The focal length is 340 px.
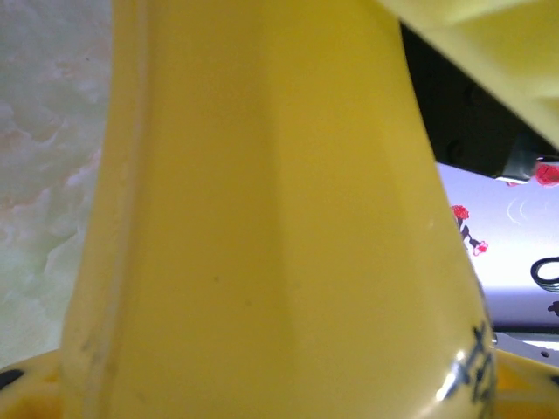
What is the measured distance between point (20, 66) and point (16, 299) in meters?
0.124

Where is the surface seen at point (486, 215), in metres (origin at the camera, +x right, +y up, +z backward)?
(0.336, -0.010, -0.554)

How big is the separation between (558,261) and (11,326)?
0.641 meters

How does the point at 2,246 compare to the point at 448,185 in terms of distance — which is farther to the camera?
the point at 448,185

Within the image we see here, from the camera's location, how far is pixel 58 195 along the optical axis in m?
0.190

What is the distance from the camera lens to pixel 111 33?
0.231 m

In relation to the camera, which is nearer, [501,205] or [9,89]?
[9,89]

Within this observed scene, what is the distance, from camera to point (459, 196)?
22.12 inches

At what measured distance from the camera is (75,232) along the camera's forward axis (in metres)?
0.194

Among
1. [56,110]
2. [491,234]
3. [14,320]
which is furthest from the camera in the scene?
[491,234]

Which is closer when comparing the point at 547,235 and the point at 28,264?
the point at 28,264

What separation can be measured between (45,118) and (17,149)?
0.025 metres

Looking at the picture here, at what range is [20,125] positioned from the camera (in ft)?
0.593

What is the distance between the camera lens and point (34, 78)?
189 millimetres

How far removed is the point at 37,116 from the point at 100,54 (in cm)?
6.3

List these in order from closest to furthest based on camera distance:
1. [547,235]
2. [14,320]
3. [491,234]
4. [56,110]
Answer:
1. [14,320]
2. [56,110]
3. [547,235]
4. [491,234]

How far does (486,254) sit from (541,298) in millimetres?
106

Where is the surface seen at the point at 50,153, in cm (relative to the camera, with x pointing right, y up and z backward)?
(-12.8, 3.1, -19.0)

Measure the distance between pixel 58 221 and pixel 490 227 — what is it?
59.9 centimetres

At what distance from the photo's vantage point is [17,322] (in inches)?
6.58

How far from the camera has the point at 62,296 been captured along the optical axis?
0.184 metres

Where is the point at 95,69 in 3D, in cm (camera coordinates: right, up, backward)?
(-11.8, 9.0, -21.8)

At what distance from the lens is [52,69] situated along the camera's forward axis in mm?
198
